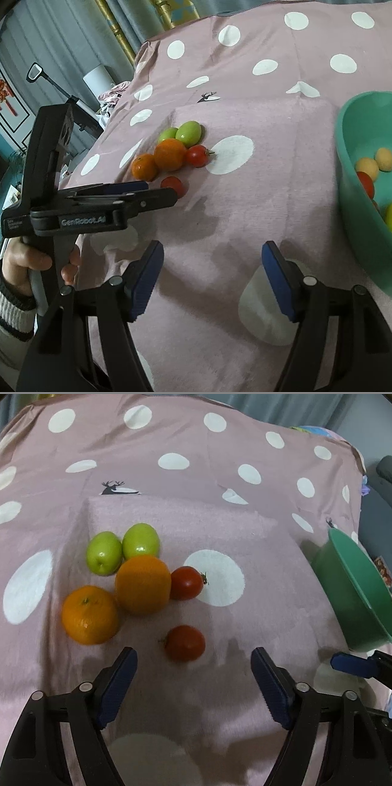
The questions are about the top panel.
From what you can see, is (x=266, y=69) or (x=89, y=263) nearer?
(x=89, y=263)

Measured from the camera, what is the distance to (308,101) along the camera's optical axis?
0.631ft

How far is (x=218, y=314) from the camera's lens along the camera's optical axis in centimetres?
11.1

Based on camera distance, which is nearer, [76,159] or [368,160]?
[368,160]

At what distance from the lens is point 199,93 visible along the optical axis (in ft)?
1.328

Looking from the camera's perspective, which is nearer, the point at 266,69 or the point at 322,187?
the point at 322,187

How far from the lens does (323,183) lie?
124 millimetres

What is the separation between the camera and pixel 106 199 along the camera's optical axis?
0.423 feet

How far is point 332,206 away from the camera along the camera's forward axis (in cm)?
10.8

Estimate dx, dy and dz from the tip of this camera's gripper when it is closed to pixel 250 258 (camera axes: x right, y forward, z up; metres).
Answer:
(0.030, 0.015, -0.016)

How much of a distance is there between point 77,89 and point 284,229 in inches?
70.13

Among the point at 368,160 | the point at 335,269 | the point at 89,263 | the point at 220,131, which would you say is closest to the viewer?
the point at 335,269

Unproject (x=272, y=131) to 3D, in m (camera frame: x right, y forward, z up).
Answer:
(0.097, 0.215, 0.085)

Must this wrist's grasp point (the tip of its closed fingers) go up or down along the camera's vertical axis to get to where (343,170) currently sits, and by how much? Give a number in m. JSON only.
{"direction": "up", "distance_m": 0.052}

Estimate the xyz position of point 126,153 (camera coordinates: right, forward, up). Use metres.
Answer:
(-0.138, 0.344, 0.083)

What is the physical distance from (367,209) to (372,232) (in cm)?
1.3

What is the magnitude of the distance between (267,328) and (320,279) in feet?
0.150

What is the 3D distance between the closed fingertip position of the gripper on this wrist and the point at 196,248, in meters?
0.051

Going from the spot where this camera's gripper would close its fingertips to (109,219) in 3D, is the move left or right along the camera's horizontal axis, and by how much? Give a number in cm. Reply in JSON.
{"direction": "left", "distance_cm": 7.3}

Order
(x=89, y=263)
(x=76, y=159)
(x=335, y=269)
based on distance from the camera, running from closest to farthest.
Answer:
(x=335, y=269) < (x=89, y=263) < (x=76, y=159)

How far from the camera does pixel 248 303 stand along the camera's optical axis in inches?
4.55

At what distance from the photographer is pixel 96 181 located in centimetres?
35.6

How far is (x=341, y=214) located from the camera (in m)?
0.105

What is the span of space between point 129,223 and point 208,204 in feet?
0.383

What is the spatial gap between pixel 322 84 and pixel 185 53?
0.431m

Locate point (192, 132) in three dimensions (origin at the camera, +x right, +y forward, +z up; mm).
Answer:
(-6, 265, 94)

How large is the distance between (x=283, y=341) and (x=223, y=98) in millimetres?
390
